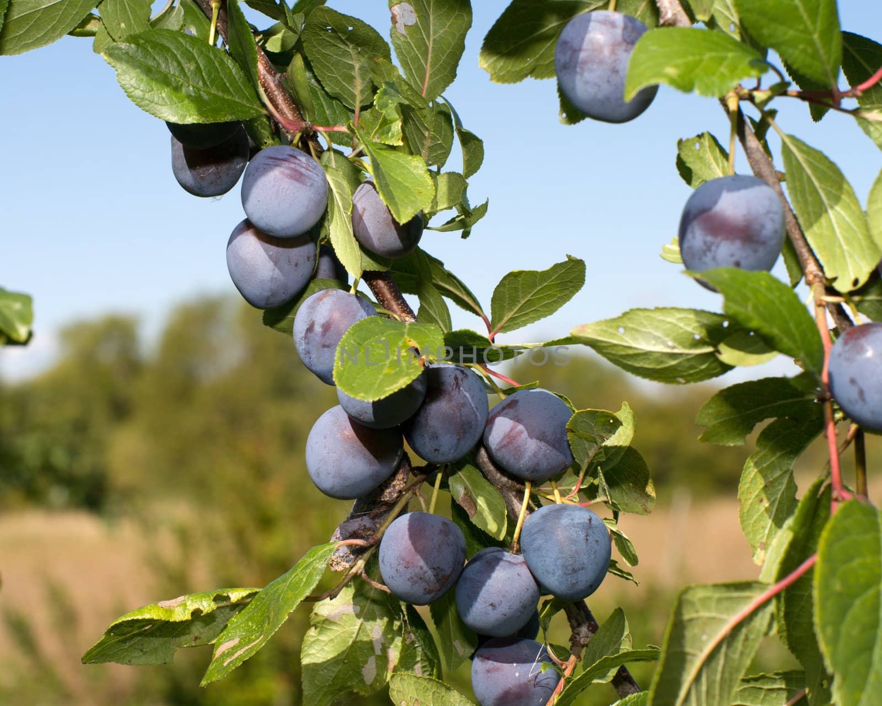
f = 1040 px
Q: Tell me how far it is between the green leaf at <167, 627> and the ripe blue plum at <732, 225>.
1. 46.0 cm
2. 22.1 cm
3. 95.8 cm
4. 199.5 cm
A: 2. 22.1 cm
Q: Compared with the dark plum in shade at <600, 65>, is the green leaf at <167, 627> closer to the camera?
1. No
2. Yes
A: 1. No
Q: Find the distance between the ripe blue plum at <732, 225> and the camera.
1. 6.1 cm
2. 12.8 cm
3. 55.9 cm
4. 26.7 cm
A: 4. 26.7 cm
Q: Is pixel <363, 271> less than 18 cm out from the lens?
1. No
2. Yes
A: 1. No
